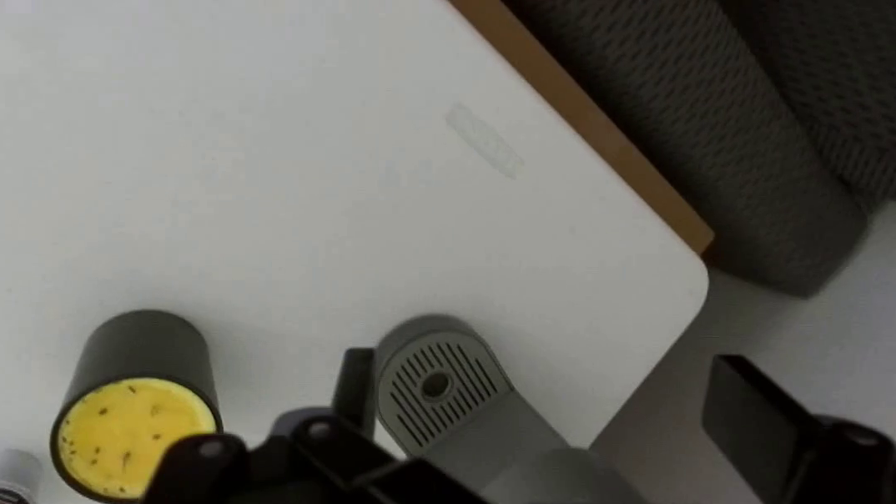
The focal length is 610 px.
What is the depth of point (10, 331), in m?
0.396
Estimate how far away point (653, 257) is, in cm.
55.9
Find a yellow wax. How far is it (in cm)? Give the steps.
Position in the image: (122, 424)
Opposite edges: (75, 478), (180, 385)
Size in pixels = √((180 − 75)² + (478 − 385)²) = 140 px
Actual size ≈ 7.8 cm
Distance = focal length × actual size ÷ size in pixels = 610 × 7.8 ÷ 140 = 34.0 cm
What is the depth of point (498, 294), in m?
0.515
